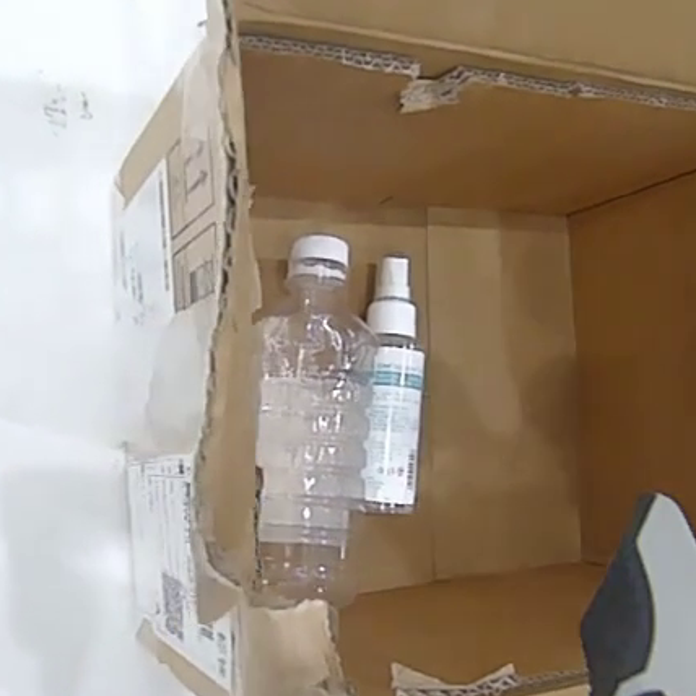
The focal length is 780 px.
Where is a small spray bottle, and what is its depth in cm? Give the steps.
Position in the image: (402, 368)
Opposite edges: (391, 513), (397, 256)
Apparent size = sqrt((397 - 391)**2 + (513 - 256)**2) = 257 px
True size ~ 13.8 cm
Depth = focal length * true size / apparent size = 780 * 13.8 / 257 = 41.9 cm
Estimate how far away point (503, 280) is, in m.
0.473
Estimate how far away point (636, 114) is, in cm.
33.4
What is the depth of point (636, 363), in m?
0.453
